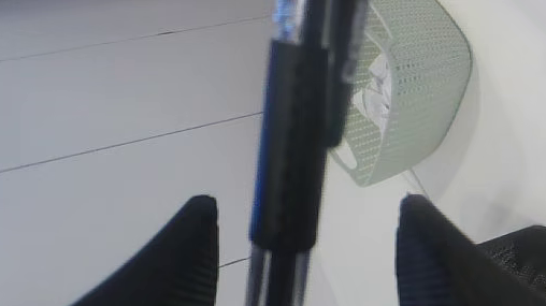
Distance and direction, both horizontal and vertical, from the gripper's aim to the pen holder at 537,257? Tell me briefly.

Shift it 19.0 centimeters right and 20.2 centimeters down.

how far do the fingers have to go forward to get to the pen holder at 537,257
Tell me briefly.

25.1 centimeters in the pointing direction.

